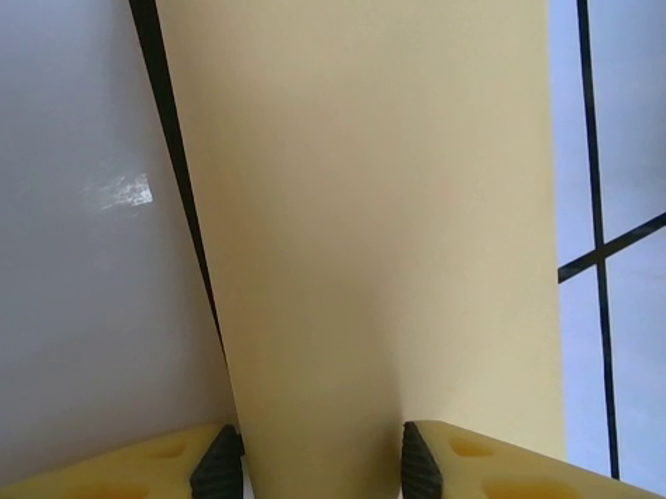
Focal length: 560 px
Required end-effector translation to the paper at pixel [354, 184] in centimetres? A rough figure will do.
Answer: Right by 1 cm, up by 4 cm and forward by 2 cm.
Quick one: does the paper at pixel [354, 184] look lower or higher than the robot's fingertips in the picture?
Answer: Higher.
